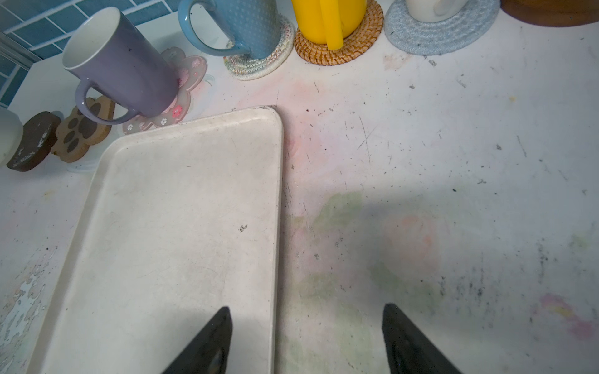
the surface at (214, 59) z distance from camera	316 millimetres
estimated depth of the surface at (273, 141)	234 millimetres
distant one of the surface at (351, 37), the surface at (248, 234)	The surface at (351, 37)
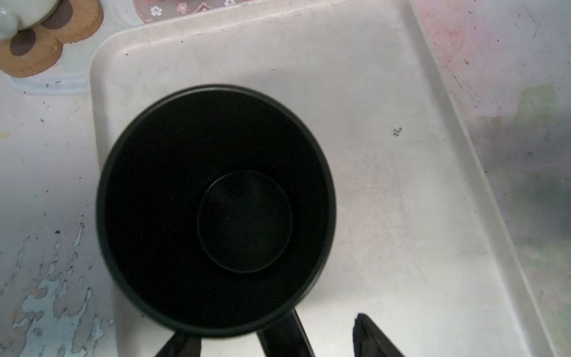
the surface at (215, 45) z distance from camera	196 millimetres
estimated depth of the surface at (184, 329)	73 millimetres
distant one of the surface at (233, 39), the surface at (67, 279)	The surface at (233, 39)
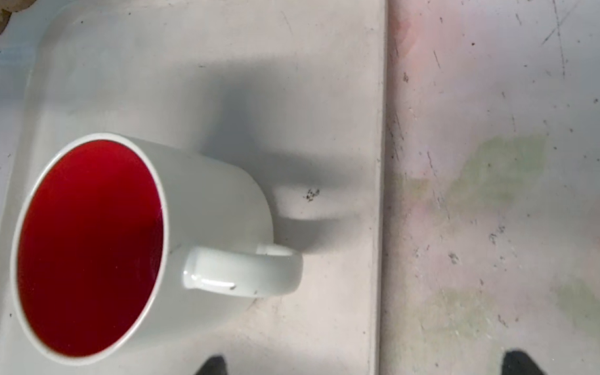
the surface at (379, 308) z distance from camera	219 millimetres
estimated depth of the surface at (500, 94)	201 millimetres
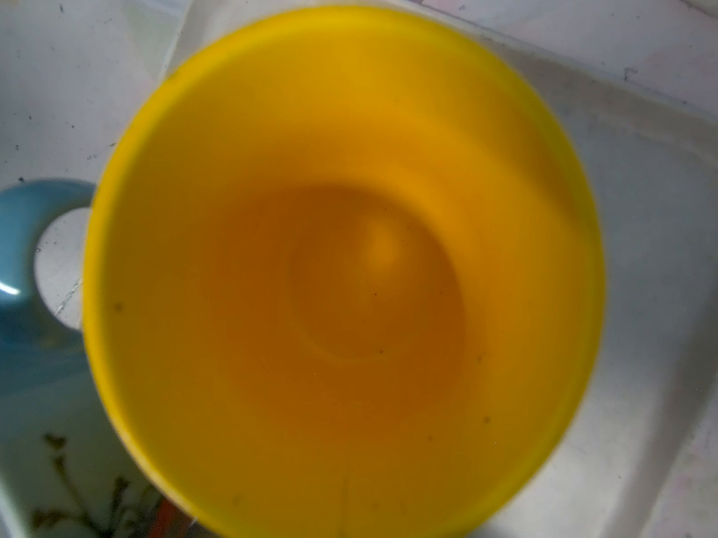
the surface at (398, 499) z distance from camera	64 millimetres
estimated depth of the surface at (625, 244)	135 millimetres
